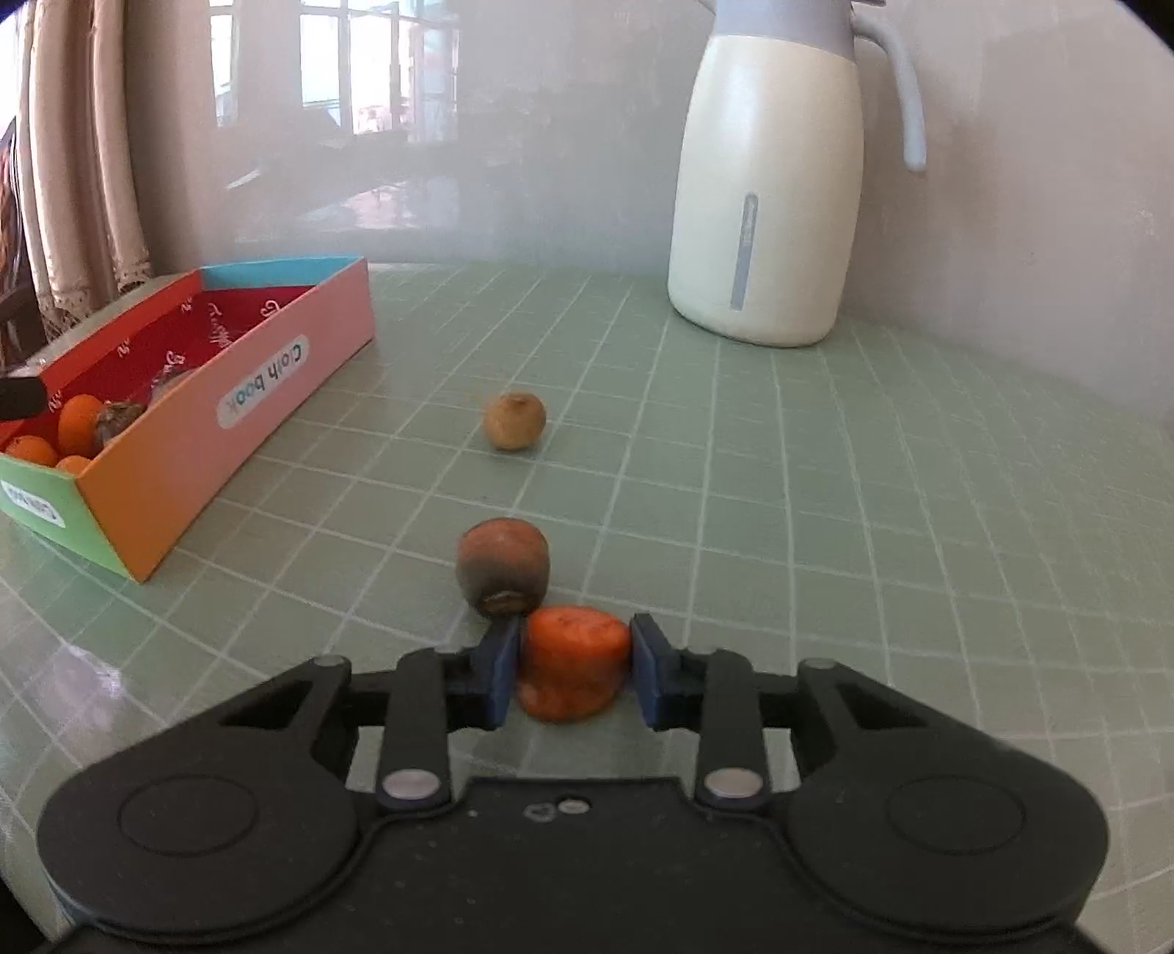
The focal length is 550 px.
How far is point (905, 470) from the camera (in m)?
0.247
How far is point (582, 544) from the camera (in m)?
0.204
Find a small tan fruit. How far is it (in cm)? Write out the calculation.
Pixel: (516, 420)
Edges: (482, 421), (546, 421)
Span in the image = 546 - 482 = 64 px
True span ~ 2.8 cm
Depth = focal length * true span / span in the image = 550 * 2.8 / 64 = 24.1 cm
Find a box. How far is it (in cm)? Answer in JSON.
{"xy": [243, 412], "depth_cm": 22.8}
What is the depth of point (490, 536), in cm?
16.3
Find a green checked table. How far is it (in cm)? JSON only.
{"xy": [844, 514], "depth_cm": 22.1}
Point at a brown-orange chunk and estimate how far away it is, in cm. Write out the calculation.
Pixel: (503, 567)
Edges: (457, 575), (549, 560)
Span in the image = sqrt((549 - 457)**2 + (575 - 560)**2) = 93 px
True span ~ 2.9 cm
Depth = focal length * true span / span in the image = 550 * 2.9 / 93 = 17.2 cm
